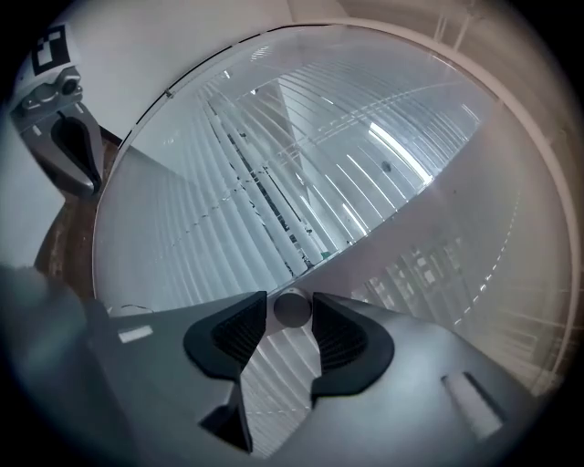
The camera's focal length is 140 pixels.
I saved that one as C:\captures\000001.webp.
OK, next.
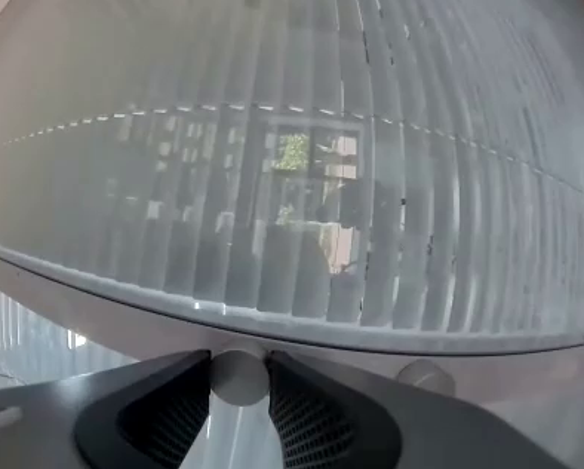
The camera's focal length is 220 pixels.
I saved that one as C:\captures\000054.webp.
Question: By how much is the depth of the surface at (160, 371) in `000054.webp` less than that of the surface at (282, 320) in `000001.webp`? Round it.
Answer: 2 inches

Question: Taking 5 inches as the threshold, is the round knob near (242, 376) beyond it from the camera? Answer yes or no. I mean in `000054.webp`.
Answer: no

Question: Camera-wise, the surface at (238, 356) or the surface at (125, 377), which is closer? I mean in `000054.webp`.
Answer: the surface at (125, 377)

